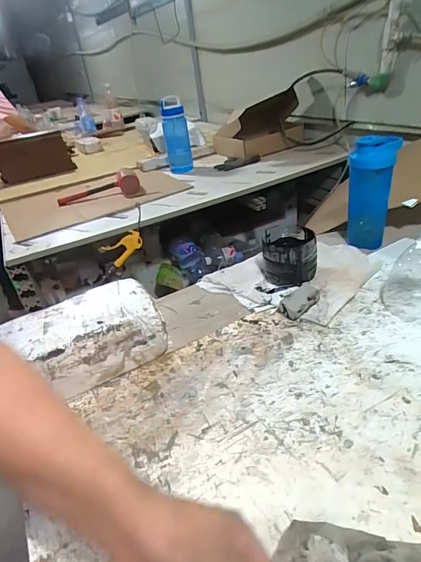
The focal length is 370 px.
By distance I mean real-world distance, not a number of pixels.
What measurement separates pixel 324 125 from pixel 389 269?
1.208 meters

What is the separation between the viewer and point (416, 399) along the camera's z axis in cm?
47.3

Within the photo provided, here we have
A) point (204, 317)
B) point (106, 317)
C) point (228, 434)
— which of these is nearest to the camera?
point (228, 434)

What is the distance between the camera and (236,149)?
5.779 feet

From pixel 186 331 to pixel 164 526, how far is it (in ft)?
1.394

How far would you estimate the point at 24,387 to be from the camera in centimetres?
26.7

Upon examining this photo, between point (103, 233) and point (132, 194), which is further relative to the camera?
point (132, 194)

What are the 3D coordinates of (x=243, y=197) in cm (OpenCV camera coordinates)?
(12.2, -31.0, 137.7)

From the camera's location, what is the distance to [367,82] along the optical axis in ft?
4.170

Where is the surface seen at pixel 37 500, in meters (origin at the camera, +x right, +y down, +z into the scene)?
(-0.119, 0.151, 0.255)

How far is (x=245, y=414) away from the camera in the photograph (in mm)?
485

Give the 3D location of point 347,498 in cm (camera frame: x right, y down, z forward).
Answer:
(14.2, 22.5, 38.3)

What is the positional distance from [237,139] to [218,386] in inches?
56.12

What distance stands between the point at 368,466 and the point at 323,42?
4.904 feet

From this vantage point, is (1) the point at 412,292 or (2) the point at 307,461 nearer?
(2) the point at 307,461

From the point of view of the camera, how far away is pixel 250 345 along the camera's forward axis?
0.598 meters

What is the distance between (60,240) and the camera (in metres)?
1.223

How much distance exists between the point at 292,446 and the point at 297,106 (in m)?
1.537

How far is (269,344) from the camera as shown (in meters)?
0.593

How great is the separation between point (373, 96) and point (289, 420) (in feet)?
4.161

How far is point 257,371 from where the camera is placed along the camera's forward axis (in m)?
0.547

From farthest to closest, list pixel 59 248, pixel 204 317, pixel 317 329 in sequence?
pixel 59 248 → pixel 204 317 → pixel 317 329

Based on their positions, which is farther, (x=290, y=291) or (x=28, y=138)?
(x=28, y=138)
